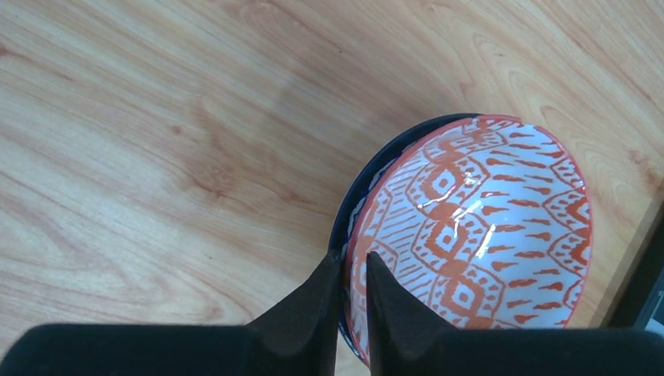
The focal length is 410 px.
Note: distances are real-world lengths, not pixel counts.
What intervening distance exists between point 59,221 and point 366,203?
13.0 centimetres

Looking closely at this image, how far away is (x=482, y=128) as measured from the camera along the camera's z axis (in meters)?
0.152

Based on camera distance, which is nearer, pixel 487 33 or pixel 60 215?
pixel 60 215

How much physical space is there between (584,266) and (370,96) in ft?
0.408

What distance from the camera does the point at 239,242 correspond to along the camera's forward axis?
0.197 m

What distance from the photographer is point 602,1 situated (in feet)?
0.808

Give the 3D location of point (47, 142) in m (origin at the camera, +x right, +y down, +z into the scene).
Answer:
(-0.114, -0.018, 0.171)

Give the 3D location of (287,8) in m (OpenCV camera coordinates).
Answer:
(-0.020, -0.082, 0.193)

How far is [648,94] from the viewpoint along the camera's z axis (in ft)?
0.872

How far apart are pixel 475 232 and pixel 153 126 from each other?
14.5 cm

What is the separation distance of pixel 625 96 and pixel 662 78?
0.036m

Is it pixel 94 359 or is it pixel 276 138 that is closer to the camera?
pixel 94 359

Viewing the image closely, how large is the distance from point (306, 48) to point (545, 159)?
0.117 metres

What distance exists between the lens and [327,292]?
0.329 feet

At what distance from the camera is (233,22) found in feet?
0.613

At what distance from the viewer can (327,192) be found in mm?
208

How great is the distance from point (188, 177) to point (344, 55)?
9.3 centimetres

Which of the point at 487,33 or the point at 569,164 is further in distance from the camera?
the point at 487,33

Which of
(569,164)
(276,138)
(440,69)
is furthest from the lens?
(440,69)

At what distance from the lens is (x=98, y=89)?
17.4cm

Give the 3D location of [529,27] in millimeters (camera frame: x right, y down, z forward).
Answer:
(113, -92, 233)

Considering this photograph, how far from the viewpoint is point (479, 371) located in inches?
1.21

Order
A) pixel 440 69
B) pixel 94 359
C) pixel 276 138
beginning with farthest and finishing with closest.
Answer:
pixel 440 69, pixel 276 138, pixel 94 359
